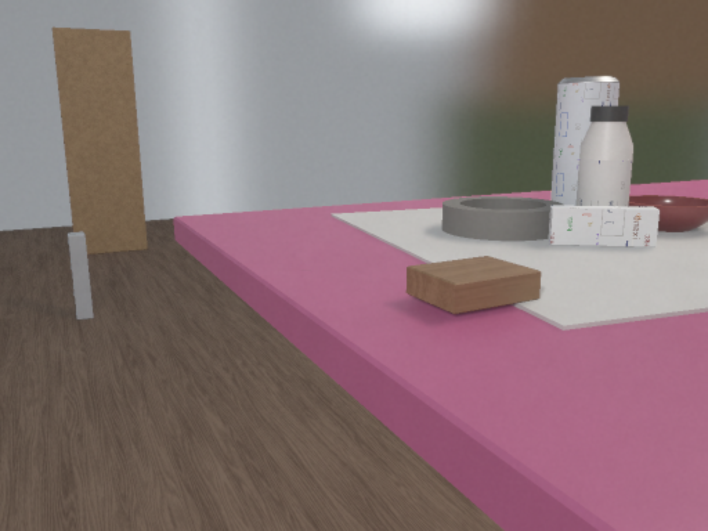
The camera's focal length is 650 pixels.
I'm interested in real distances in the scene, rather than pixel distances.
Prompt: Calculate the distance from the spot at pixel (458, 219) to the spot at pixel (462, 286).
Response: 22.6 centimeters

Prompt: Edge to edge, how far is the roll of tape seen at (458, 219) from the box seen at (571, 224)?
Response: 1.0 centimeters

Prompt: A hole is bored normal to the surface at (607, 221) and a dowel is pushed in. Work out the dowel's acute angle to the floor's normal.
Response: 90°

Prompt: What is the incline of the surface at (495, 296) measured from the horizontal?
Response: 90°

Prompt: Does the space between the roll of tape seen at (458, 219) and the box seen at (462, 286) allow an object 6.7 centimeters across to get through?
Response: yes

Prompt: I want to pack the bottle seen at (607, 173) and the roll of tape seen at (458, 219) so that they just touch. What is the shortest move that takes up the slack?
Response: 1.0 centimeters

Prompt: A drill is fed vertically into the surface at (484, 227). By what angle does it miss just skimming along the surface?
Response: 0°

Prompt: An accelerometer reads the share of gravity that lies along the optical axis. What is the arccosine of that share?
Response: 77°

